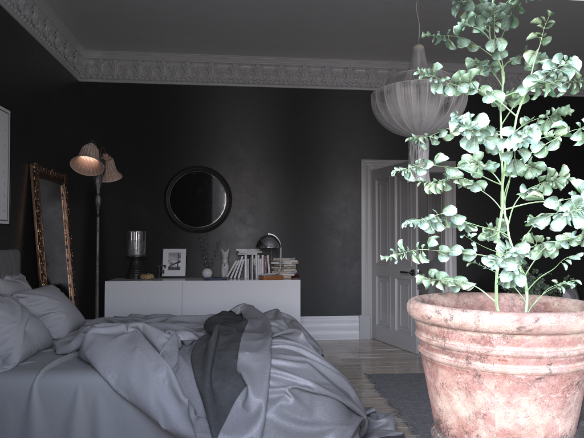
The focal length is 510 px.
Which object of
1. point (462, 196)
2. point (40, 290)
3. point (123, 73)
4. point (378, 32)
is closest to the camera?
point (40, 290)

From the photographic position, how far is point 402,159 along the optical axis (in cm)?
724

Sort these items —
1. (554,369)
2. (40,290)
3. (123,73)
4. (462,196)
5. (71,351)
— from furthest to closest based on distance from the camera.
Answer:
1. (462,196)
2. (123,73)
3. (40,290)
4. (71,351)
5. (554,369)

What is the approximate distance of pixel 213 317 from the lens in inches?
164

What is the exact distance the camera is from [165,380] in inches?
119

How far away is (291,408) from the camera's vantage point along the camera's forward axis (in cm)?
293

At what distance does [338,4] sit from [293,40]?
1.07 m

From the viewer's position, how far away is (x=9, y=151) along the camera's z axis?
4.68 meters

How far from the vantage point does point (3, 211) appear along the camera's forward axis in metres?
4.56

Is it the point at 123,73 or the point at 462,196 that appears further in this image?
the point at 462,196

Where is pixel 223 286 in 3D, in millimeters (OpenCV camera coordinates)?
(-856, 716, 6297)

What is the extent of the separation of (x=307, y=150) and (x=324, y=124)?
450mm

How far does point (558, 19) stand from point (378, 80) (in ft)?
7.60

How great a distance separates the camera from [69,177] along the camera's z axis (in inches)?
254

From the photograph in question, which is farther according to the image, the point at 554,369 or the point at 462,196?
the point at 462,196

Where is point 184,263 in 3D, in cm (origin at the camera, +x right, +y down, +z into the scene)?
(-145, 47, 683)

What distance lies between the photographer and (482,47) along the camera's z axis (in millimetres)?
6600

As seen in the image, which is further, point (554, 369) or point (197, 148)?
point (197, 148)

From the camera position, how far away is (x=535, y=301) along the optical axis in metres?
1.08

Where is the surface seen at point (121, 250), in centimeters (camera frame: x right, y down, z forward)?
(-230, 29, 682)

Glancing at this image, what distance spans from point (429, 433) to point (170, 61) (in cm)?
562

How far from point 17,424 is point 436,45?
20.1 feet

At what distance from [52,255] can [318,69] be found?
4.22 m
